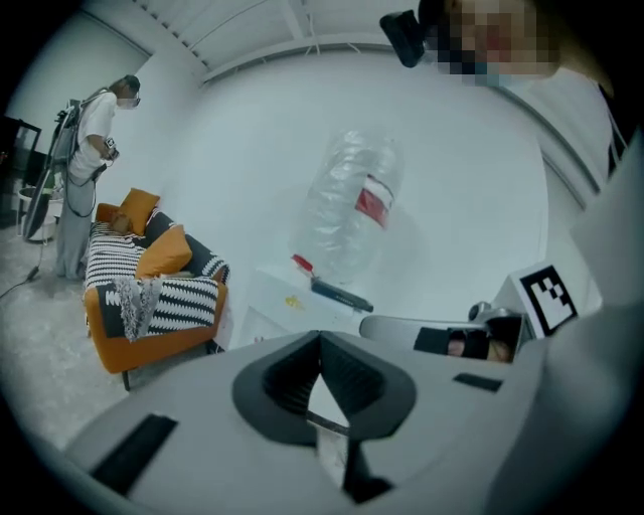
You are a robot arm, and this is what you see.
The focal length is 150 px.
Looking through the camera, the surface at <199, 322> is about 57.2 cm away.
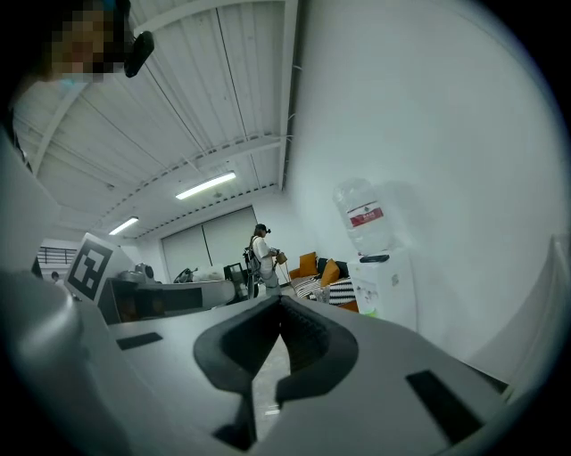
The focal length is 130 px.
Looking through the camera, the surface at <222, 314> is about 6.5 cm away.
